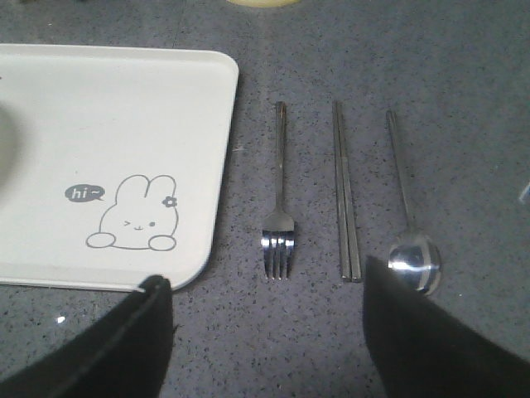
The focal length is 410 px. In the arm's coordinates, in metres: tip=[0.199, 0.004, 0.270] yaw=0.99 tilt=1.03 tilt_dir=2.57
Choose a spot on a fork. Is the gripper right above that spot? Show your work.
Fork: at (278, 224)
Where the gripper would land: below the image
Offset right in the image ≈ 0.006 m
Offset up in the image ≈ 0.128 m
Image right, in the arm's axes = (cos(yaw), sin(yaw)) = (cos(0.99), sin(0.99)) = (0.549, 0.836)
Image up, in the arm's axes = (-sin(yaw), cos(yaw)) = (-0.836, 0.549)
Move = offset right * image right + offset up * image up = 0.006 * (0.549, 0.836) + 0.128 * (-0.836, 0.549) = (-0.104, 0.075) m
Goal = tip + move = (0.199, 0.004) + (-0.104, 0.075) = (0.095, 0.079) m
Distance to move = sqrt((-0.104)^2 + 0.075^2) = 0.128 m
Lined up (within 0.02 m)? 0.128 >= 0.02, so no
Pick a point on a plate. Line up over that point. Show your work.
Plate: at (114, 133)
Where the gripper would land: below the image
Offset right in the image ≈ -0.143 m
Offset up in the image ≈ 0.230 m
Image right, in the arm's axes = (cos(yaw), sin(yaw)) = (cos(0.99), sin(0.99)) = (0.549, 0.836)
Image up, in the arm's axes = (-sin(yaw), cos(yaw)) = (-0.836, 0.549)
Move = offset right * image right + offset up * image up = -0.143 * (0.549, 0.836) + 0.230 * (-0.836, 0.549) = (-0.271, 0.007) m
Goal = tip + move = (0.199, 0.004) + (-0.271, 0.007) = (-0.072, 0.011) m
Distance to move = sqrt((-0.271)^2 + 0.007^2) = 0.271 m
Lined up before the move (within 0.02 m)? 0.271 >= 0.02, so no
